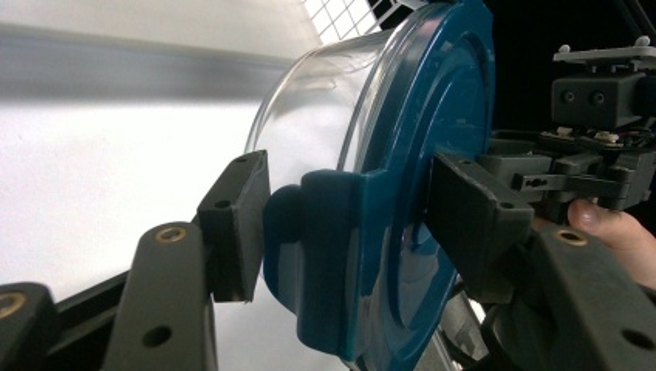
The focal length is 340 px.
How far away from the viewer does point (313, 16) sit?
1.410ft

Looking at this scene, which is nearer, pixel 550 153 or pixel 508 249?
pixel 508 249

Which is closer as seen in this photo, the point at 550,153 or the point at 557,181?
the point at 557,181

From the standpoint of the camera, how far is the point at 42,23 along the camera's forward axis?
0.206 meters

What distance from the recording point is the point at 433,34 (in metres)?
0.102

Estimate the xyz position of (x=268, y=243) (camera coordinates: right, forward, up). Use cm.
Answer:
(-1.8, 10.4, -1.8)

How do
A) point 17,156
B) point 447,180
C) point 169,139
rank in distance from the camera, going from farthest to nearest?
point 169,139 > point 17,156 > point 447,180

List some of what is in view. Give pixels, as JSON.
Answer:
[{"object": "blue lid", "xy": [444, 113]}]

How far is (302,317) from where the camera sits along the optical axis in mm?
98

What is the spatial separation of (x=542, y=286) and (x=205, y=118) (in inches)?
10.50

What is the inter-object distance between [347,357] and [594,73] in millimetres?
231

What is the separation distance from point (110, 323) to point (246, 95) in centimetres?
28.0

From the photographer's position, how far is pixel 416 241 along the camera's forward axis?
129mm

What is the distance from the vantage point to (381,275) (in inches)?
4.12

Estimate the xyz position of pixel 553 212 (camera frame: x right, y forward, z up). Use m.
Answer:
(0.148, 0.219, -0.018)

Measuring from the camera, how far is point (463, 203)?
0.303ft

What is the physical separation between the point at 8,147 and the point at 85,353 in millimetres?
184

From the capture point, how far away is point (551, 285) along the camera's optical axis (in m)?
0.062
